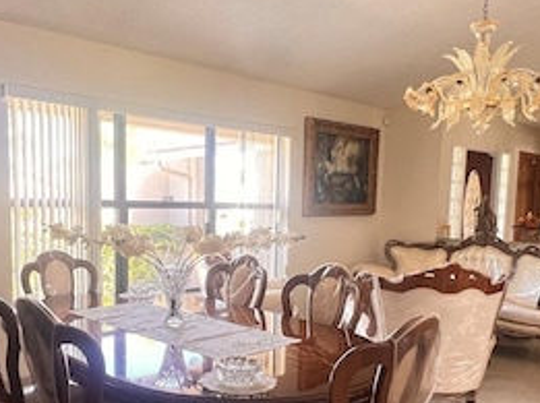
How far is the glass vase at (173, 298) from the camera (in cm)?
243.9
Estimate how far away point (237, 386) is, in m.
1.644
